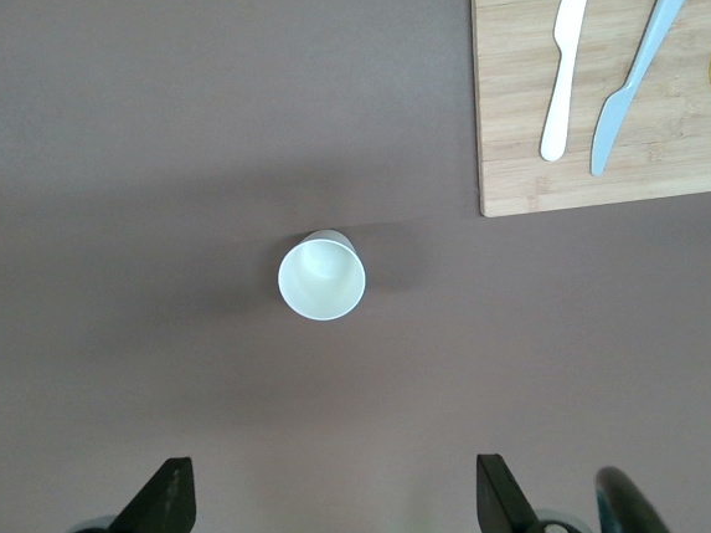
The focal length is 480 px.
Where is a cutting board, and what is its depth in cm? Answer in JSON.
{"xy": [688, 139], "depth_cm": 45.8}
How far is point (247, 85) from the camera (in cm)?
44.5
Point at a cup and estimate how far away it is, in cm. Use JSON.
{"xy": [320, 273], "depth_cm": 49.5}
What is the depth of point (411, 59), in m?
0.44
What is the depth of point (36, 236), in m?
0.49
